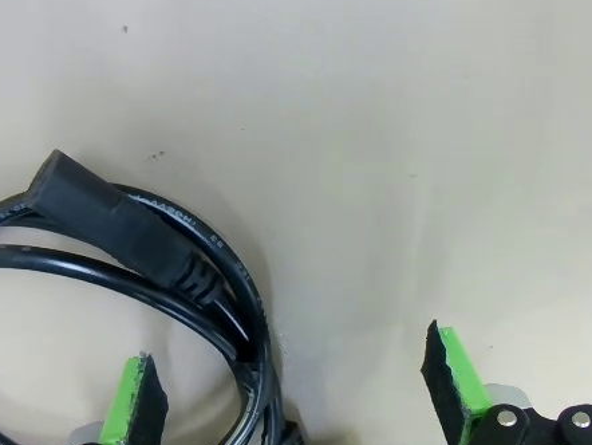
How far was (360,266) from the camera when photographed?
154 mm

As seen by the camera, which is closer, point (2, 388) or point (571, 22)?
point (571, 22)

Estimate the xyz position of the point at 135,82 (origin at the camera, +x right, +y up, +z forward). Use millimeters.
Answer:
(-45, 40, 129)

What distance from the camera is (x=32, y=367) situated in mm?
164

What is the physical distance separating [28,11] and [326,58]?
0.089m

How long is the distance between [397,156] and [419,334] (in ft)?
0.217

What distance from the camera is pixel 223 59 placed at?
0.128 metres

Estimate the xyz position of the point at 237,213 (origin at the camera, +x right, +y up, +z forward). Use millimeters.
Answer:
(-18, 3, 146)

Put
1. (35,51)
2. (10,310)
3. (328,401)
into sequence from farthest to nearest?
1. (328,401)
2. (10,310)
3. (35,51)

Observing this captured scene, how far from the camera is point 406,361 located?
171 millimetres

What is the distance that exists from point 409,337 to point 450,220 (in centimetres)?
4.5

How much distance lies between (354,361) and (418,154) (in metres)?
0.077

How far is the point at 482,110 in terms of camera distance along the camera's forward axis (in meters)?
0.137

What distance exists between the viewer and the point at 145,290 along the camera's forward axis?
0.422 ft

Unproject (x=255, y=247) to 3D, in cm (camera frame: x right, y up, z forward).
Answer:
(-1.3, -0.8, 15.0)

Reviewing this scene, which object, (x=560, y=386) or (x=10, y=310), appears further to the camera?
(x=560, y=386)

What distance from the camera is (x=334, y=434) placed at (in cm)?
18.3

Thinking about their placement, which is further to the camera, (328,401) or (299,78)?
(328,401)

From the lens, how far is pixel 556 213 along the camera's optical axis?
0.152m

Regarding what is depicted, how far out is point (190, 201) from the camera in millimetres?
143

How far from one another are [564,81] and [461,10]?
4.2cm

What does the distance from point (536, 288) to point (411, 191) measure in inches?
2.56

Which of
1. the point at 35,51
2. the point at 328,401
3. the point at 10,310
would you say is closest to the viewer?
the point at 35,51
